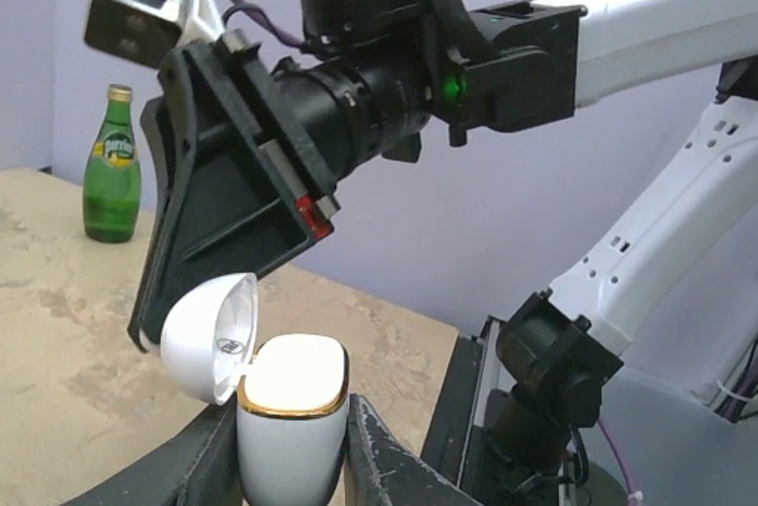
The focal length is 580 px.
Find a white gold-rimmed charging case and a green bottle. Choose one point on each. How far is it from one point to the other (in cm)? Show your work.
White gold-rimmed charging case: at (292, 385), depth ≈ 11.4 cm
Green bottle: at (112, 174), depth ≈ 67.7 cm
Offset across the image ≈ 30.3 cm
Depth offset = 67.7 - 11.4 = 56.3 cm
Total distance = sqrt(offset across the image^2 + depth offset^2) = sqrt(30.3^2 + 56.3^2) = 63.9 cm
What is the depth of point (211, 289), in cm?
12.0
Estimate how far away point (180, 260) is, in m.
0.235
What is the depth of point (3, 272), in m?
0.601
